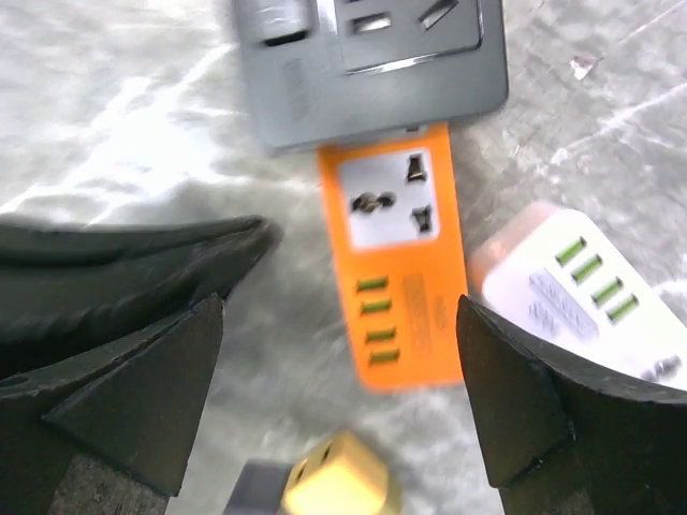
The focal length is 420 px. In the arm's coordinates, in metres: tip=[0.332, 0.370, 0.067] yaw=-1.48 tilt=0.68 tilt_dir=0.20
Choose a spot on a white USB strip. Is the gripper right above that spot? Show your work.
White USB strip: pixel (590, 290)
Going straight down, the gripper lands at: (343, 291)
Error right in the image ≈ 0.096 m
Error up in the image ≈ 0.001 m
Image right, in the arm's axes = (cos(yaw), sin(yaw)) = (cos(-1.48), sin(-1.48)) = (0.091, -0.996)
Image up, in the arm's axes = (-sin(yaw), cos(yaw)) = (0.996, 0.091)
Move = error right × image right + error up × image up = 0.096 × (0.091, -0.996) + 0.001 × (0.996, 0.091) = (0.010, -0.096) m
Goal = tip + move = (0.332, 0.370) + (0.010, -0.096) = (0.342, 0.274) m
Length of the move = √(0.010² + (-0.096)²) = 0.097 m
Lined up (within 0.02 m)? 0.097 ≥ 0.02, so no
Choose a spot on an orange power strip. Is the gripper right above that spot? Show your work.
Orange power strip: pixel (392, 268)
Going straight down, the gripper lands at: (343, 291)
Error right in the image ≈ 0.019 m
Error up in the image ≈ 0.009 m
Image right, in the arm's axes = (cos(yaw), sin(yaw)) = (cos(-1.48), sin(-1.48)) = (0.091, -0.996)
Image up, in the arm's axes = (-sin(yaw), cos(yaw)) = (0.996, 0.091)
Move = error right × image right + error up × image up = 0.019 × (0.091, -0.996) + 0.009 × (0.996, 0.091) = (0.011, -0.018) m
Goal = tip + move = (0.332, 0.370) + (0.011, -0.018) = (0.343, 0.352) m
Length of the move = √(0.011² + (-0.018)²) = 0.021 m
Lined up (within 0.02 m)? 0.021 ≥ 0.02, so no
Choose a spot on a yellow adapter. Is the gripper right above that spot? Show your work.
Yellow adapter: pixel (338, 483)
Going straight down, the gripper lands at: (343, 291)
Error right in the image ≈ -0.004 m
Error up in the image ≈ -0.095 m
Image right, in the arm's axes = (cos(yaw), sin(yaw)) = (cos(-1.48), sin(-1.48)) = (0.091, -0.996)
Image up, in the arm's axes = (-sin(yaw), cos(yaw)) = (0.996, 0.091)
Move = error right × image right + error up × image up = -0.004 × (0.091, -0.996) + (-0.095) × (0.996, 0.091) = (-0.095, -0.005) m
Goal = tip + move = (0.332, 0.370) + (-0.095, -0.005) = (0.237, 0.365) m
Length of the move = √((-0.095)² + (-0.005)²) = 0.095 m
Lined up (within 0.02 m)? 0.095 ≥ 0.02, so no
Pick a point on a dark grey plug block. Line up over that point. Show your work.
Dark grey plug block: pixel (365, 64)
Going straight down, the gripper lands at: (343, 291)
Error right in the image ≈ 0.013 m
Error up in the image ≈ 0.069 m
Image right, in the arm's axes = (cos(yaw), sin(yaw)) = (cos(-1.48), sin(-1.48)) = (0.091, -0.996)
Image up, in the arm's axes = (-sin(yaw), cos(yaw)) = (0.996, 0.091)
Move = error right × image right + error up × image up = 0.013 × (0.091, -0.996) + 0.069 × (0.996, 0.091) = (0.070, -0.007) m
Goal = tip + move = (0.332, 0.370) + (0.070, -0.007) = (0.402, 0.363) m
Length of the move = √(0.070² + (-0.007)²) = 0.070 m
Lined up already (within 0.02 m)? 0.070 ≥ 0.02, so no
